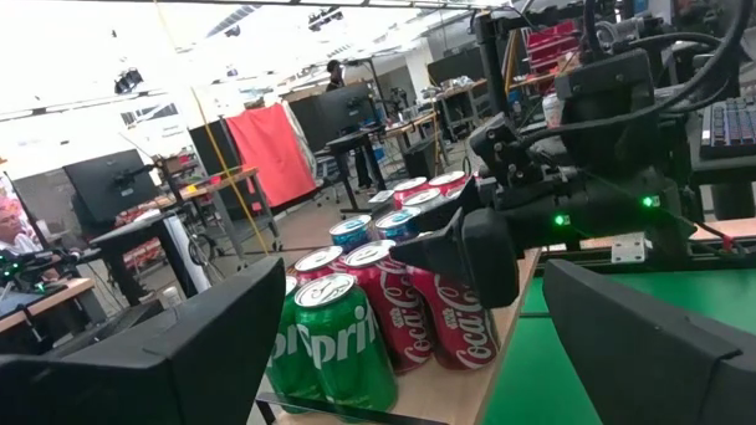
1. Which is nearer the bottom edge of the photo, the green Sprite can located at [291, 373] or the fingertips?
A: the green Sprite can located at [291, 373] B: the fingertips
A: the green Sprite can located at [291, 373]
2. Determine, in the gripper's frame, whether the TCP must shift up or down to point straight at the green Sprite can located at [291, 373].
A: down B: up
A: down
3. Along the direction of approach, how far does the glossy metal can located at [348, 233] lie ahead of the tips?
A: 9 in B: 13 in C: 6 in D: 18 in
B: 13 in
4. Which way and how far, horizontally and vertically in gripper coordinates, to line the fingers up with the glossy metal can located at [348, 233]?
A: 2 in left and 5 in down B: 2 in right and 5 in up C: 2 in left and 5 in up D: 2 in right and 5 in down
A: 2 in left and 5 in down
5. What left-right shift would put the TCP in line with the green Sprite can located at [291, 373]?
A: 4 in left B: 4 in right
A: 4 in left
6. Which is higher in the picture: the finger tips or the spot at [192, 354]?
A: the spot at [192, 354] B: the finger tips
B: the finger tips
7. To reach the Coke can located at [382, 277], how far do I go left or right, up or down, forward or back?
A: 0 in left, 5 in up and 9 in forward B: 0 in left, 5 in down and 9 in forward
B: 0 in left, 5 in down and 9 in forward
